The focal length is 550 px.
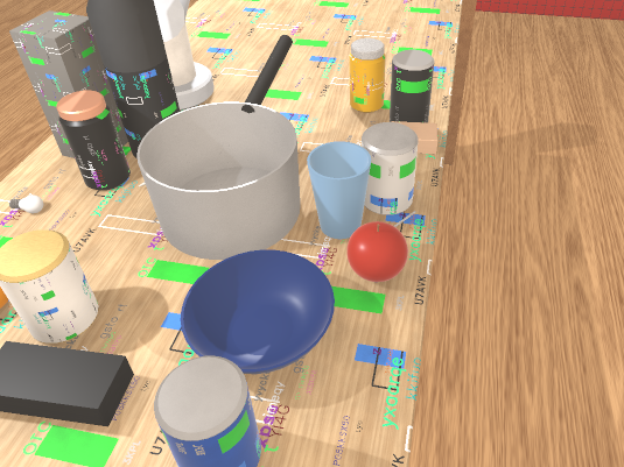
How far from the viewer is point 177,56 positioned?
94.5 cm

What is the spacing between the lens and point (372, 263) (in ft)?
2.07

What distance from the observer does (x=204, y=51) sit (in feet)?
3.78

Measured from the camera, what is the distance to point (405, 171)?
70.6 centimetres

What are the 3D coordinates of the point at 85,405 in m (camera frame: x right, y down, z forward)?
(-0.210, 0.160, 0.542)

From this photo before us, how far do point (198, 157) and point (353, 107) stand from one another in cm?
29.5

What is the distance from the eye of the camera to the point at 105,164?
0.80 metres

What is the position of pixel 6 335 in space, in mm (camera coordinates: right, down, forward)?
(-341, 113, 649)

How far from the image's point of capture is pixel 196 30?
123.2 cm

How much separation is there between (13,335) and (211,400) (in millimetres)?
322

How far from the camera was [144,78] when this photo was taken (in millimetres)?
778

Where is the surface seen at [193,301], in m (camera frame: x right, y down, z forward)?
(-0.129, 0.073, 0.617)

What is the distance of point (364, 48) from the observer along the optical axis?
2.884ft

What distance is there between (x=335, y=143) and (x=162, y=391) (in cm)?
37.2

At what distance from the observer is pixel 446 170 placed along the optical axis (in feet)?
6.55
